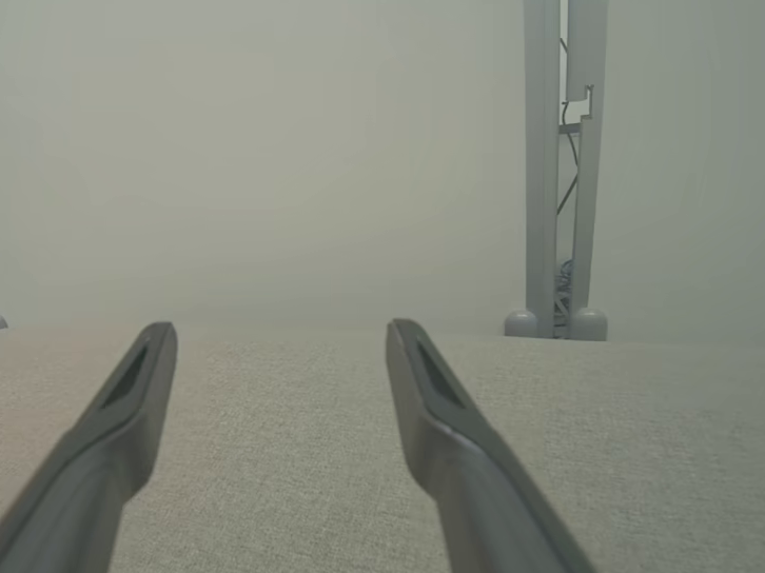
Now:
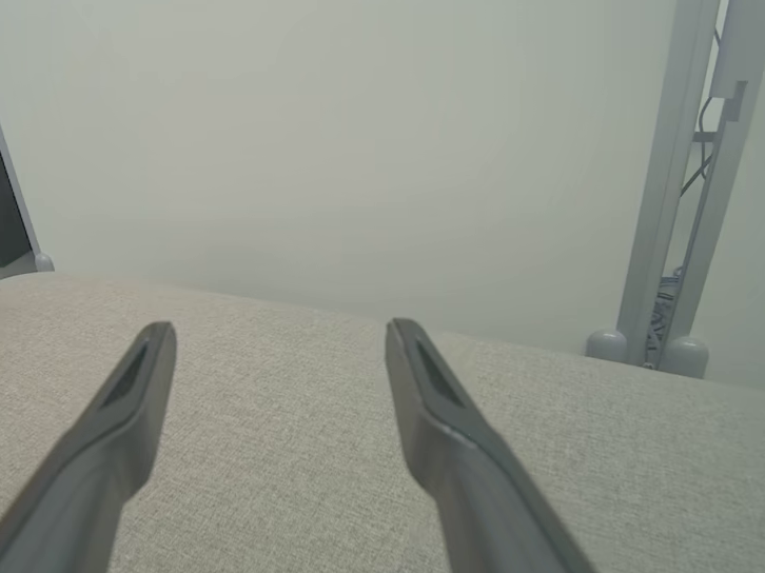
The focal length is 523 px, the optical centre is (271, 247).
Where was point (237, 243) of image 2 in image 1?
[184, 278]
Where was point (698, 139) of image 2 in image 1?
[563, 131]
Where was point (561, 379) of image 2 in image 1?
[461, 354]
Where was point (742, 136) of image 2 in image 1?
[597, 131]
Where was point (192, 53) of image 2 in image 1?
[119, 107]
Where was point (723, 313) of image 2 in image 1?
[611, 280]
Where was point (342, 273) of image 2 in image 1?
[285, 292]
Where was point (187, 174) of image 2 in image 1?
[128, 219]
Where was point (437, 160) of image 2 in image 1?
[352, 180]
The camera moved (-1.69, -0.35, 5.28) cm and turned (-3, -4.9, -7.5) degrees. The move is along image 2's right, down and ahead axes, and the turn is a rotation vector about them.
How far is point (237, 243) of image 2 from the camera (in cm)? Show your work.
In image 1: (184, 278)
Lens distortion: small
With the camera's turn undone = (184, 278) rotated by (3, 4.9, 7.5) degrees = (228, 242)
Disparity in x = 228 − 237 = -9 px, too small to triangulate
Estimated depth ≈ 75.5 cm
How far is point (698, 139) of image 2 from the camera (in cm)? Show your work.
In image 1: (563, 131)
Lens distortion: too large to triangulate
Estimated depth ≈ 46.2 cm
